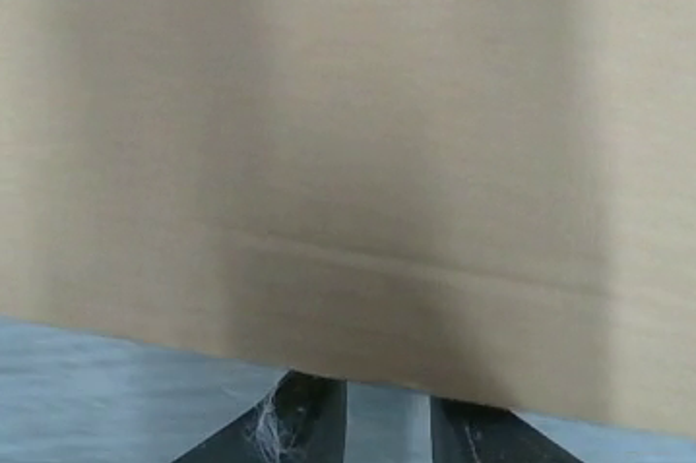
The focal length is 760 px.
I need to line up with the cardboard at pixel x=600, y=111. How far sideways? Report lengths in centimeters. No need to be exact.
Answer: right 4
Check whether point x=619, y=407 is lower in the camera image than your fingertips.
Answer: yes
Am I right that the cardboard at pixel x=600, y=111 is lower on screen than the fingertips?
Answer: no
